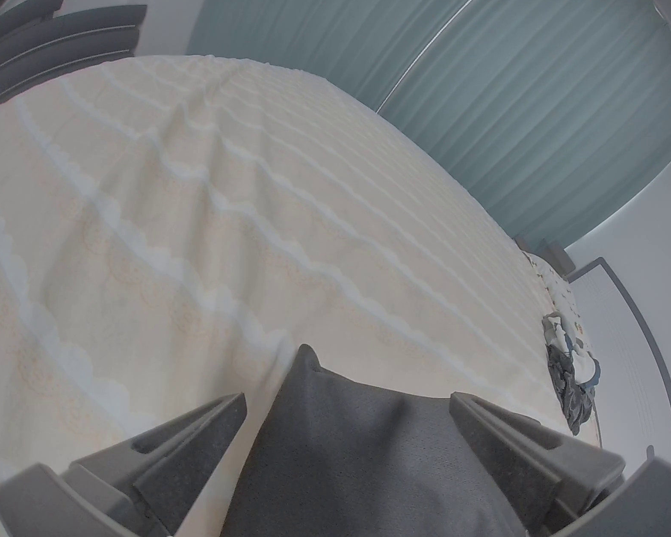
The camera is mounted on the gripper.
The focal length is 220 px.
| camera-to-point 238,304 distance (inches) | 5.0 |
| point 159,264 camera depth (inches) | 4.5 |
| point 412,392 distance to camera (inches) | 6.0 |
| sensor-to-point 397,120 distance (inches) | 48.1 |
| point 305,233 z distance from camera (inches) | 7.6 |
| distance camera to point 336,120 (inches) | 19.2 |
